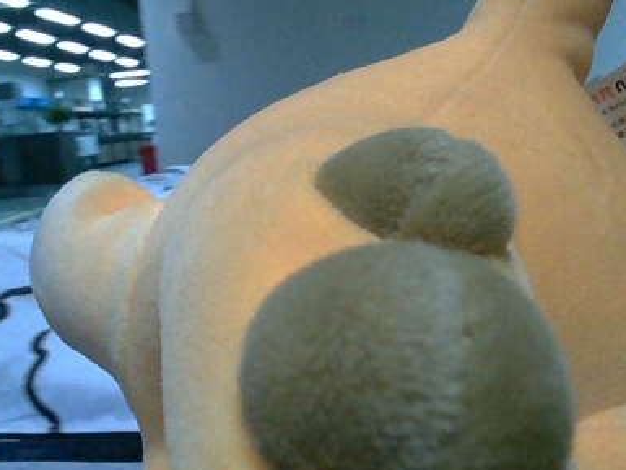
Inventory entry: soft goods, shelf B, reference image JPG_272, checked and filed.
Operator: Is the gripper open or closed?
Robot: It isn't possible to tell from this photo whether the gripper is open or closed.
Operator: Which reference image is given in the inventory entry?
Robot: The reference image is JPG_272.
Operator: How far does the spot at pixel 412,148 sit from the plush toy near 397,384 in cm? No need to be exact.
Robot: 3
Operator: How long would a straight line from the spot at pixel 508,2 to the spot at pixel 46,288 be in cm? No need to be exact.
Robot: 13
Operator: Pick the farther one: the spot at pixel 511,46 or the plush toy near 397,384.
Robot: spot at pixel 511,46
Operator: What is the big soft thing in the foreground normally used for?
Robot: It is normally used for playing with or cuddling.
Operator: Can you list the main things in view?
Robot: Yellow-orange plush toy, white cloth, ceiling lights
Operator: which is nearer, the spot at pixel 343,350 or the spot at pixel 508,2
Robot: spot at pixel 343,350
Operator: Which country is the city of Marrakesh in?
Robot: Morocco
